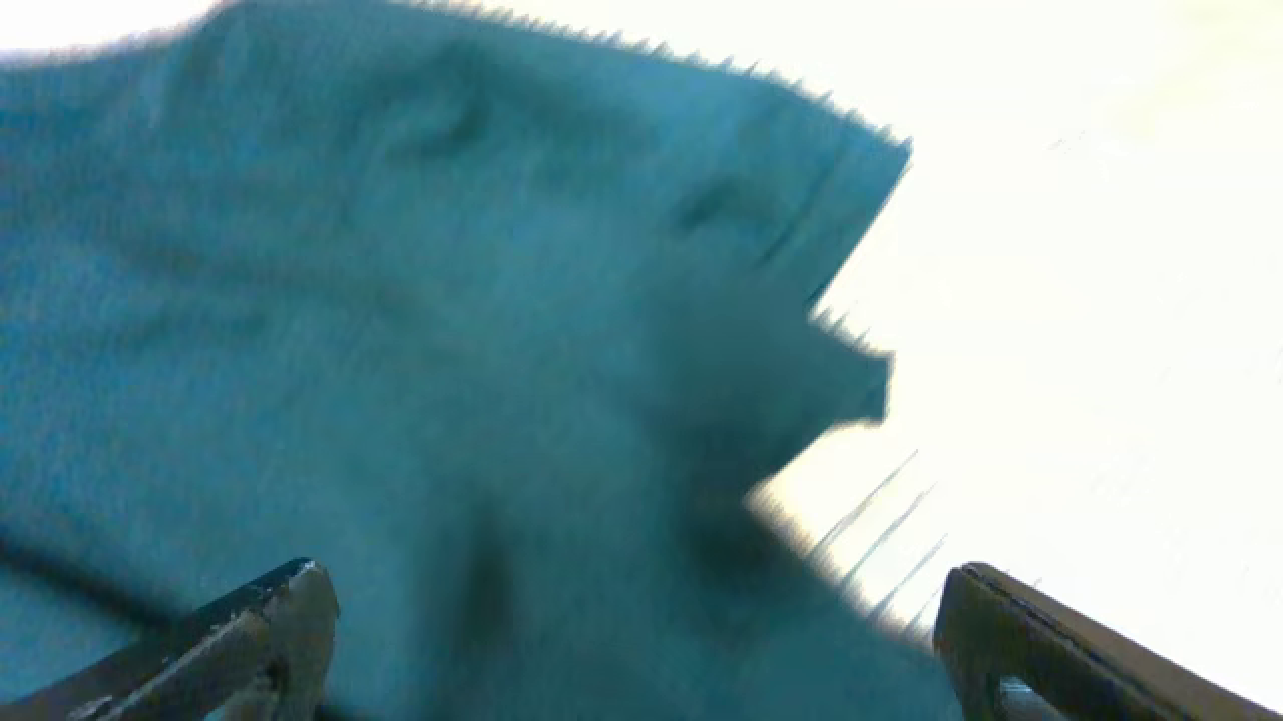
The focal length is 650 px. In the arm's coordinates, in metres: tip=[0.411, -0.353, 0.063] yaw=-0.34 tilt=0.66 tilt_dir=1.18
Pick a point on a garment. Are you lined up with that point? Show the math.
Garment: at (425, 249)
Going straight down, the gripper lands at: (624, 561)
Gap right in the image ≈ -0.055 m
Gap up in the image ≈ 0.080 m
Image right, in the arm's axes = (cos(yaw), sin(yaw)) = (cos(-0.34), sin(-0.34)) = (0.943, -0.333)
Image up, in the arm's axes = (-sin(yaw), cos(yaw)) = (0.333, 0.943)
Move = gap right * image right + gap up * image up = -0.055 * (0.943, -0.333) + 0.080 * (0.333, 0.943) = (-0.025, 0.094) m
Target = tip + move = (0.411, -0.353) + (-0.025, 0.094) = (0.386, -0.259) m
Length of the move = sqrt((-0.025)^2 + 0.094^2) = 0.097 m
Lined up (within 0.02 m)? 0.097 >= 0.02, so no
